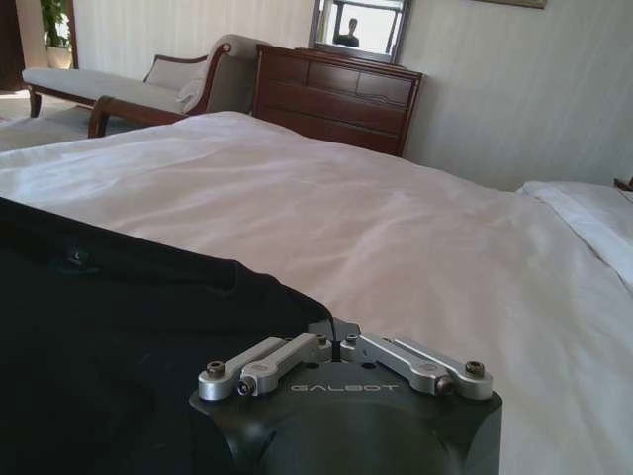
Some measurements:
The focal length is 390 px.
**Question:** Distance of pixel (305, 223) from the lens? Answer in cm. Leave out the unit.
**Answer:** 59.7

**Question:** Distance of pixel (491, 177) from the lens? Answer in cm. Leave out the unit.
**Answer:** 287.5

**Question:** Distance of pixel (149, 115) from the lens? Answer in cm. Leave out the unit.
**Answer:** 142.8

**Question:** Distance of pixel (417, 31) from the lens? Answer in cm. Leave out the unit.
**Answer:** 269.1

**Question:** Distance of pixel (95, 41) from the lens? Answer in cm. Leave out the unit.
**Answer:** 348.4

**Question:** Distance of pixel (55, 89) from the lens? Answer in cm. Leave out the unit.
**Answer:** 294.6

